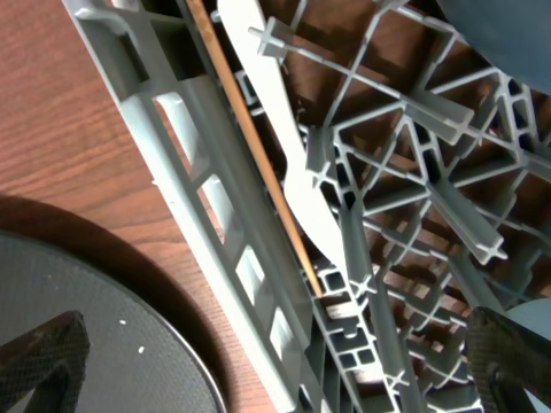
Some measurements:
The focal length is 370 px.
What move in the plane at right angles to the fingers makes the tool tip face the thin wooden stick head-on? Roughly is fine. 39 mm left and 75 mm up, roughly.
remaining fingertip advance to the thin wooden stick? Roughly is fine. Around 144 mm to go.
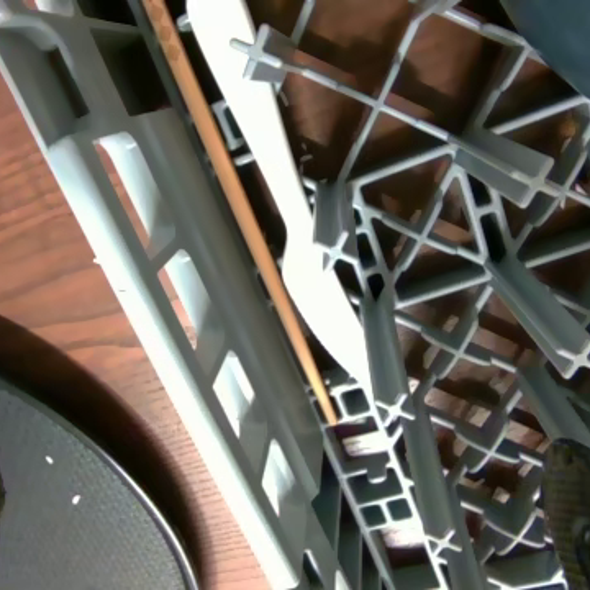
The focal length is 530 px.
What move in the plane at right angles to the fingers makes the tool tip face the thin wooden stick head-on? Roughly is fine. 40 mm left and 78 mm up, roughly.
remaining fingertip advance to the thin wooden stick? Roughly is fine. Around 144 mm to go.
